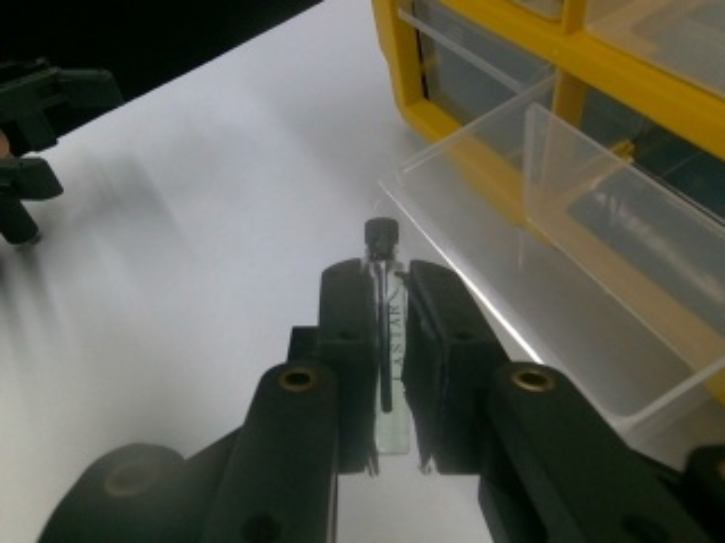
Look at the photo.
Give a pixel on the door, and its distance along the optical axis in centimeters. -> Door not visible
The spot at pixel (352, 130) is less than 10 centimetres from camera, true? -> No
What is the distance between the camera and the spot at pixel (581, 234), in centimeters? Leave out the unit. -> 22.3
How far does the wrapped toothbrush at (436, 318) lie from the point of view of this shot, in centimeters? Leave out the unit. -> Wrapped toothbrush not found
